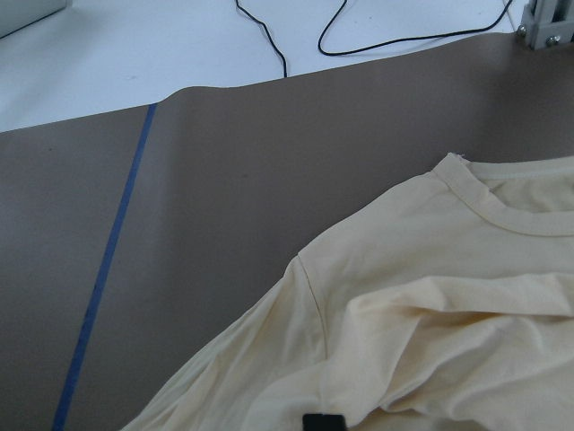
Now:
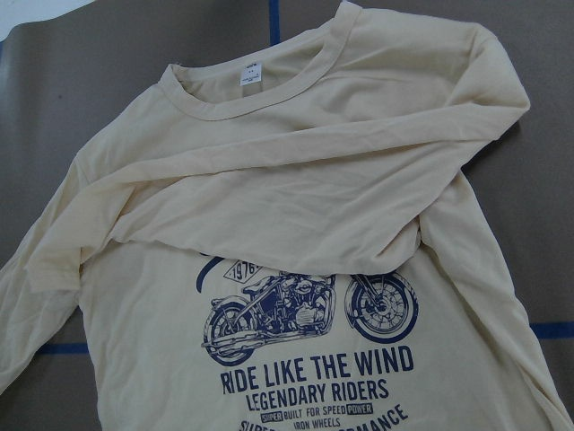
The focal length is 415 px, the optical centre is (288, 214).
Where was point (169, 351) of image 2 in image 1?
out of view
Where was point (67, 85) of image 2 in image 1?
[260, 162]
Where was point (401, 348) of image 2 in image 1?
out of view
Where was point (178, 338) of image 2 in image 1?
out of view
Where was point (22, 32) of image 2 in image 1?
[194, 97]
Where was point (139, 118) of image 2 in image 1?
[405, 217]
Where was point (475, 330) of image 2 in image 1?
out of view
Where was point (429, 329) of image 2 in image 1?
out of view
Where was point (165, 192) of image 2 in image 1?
[484, 336]
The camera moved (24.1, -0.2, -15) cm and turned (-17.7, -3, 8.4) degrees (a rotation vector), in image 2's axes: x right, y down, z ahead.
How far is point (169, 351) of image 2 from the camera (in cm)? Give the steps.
Match in image 1: out of view, so can't triangulate
Estimated depth ≈ 36.1 cm
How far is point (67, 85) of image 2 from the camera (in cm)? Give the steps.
Match in image 1: (260, 162)
Lens distortion: small
With the camera's turn undone = (260, 162) rotated by (17.7, 3, -8.4) degrees = (262, 26)
Parallax in x = 262 − 67 = 195 px
Pixels from centre = 262 − 288 = -26 px
Depth = (focal length × move right − pixels from centre × move ahead) ÷ parallax = (415 × 24.1 − (-26) × (-15)) ÷ 195 = (10001.5 − 390) ÷ 195 = 9611.5 ÷ 195 = 49.3 cm
